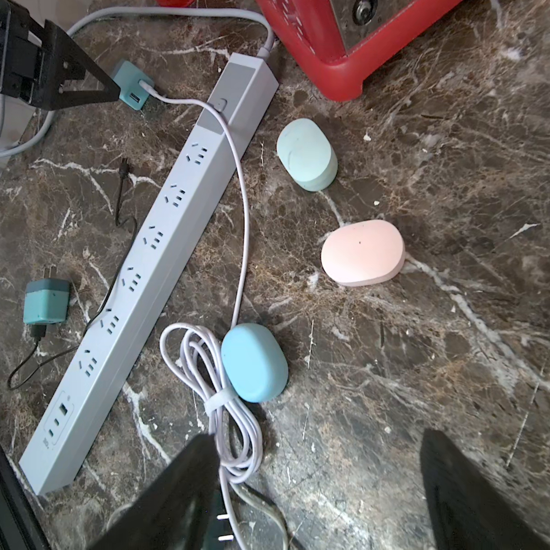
- Explaining to a person looking back at the camera: is the red toaster on their left or right relative to the grey power strip?
a. right
b. left
- b
- If this image had been mistakenly mirrored left-to-right, on which side of the red toaster would the grey power strip appear, left or right?
a. right
b. left
- a
